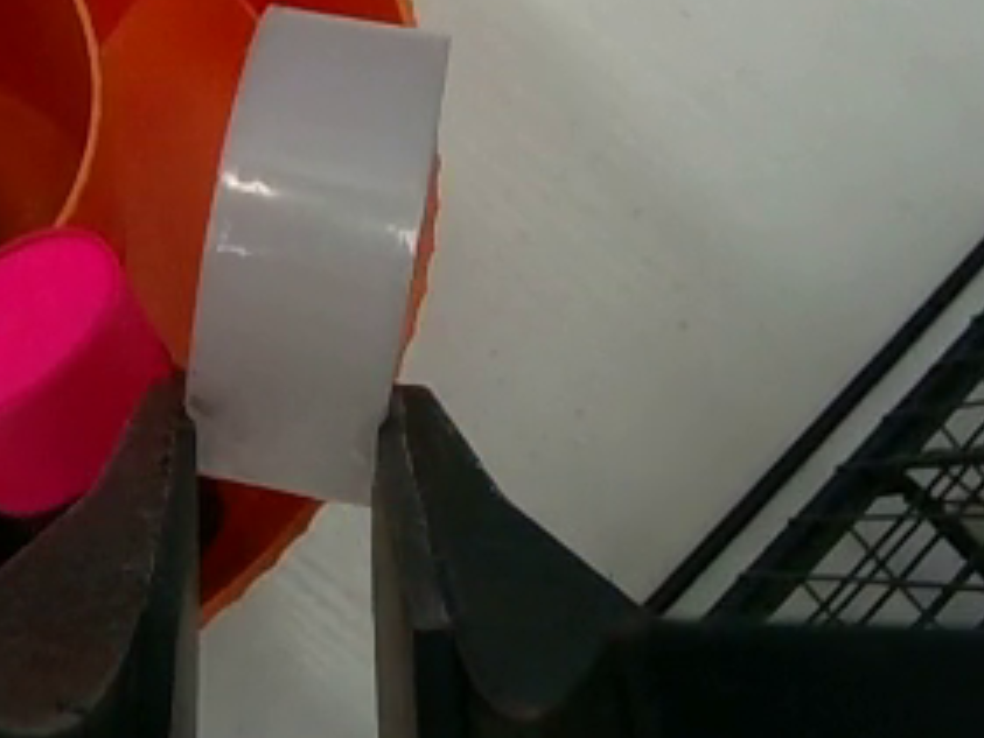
Does the tape roll measure wider than 4.1 cm across?
A: Yes
B: No

B

The tape roll — how long is it?
A: 1.7 cm
B: 2.8 cm
C: 4.7 cm

C

Camera distance of the tape roll?
A: 12.9 cm
B: 6.1 cm
C: 2.9 cm
D: 27.0 cm

A

